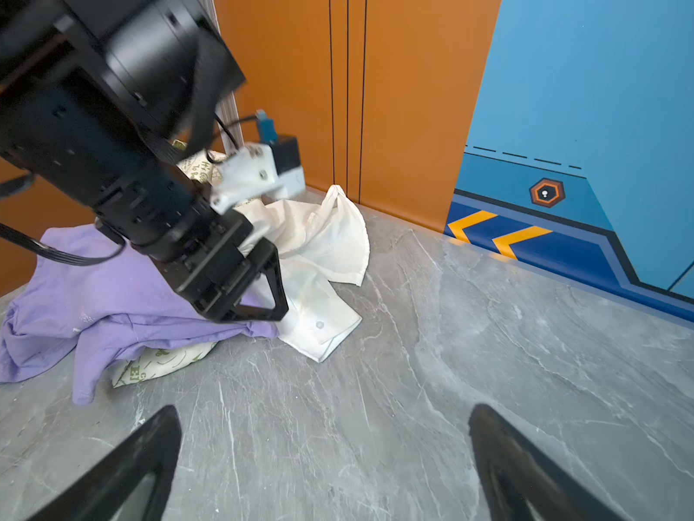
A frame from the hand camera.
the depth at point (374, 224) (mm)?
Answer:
613
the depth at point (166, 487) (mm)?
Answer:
84
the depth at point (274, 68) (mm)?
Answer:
632
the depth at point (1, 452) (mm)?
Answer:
304
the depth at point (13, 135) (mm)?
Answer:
120
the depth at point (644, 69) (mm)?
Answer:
361
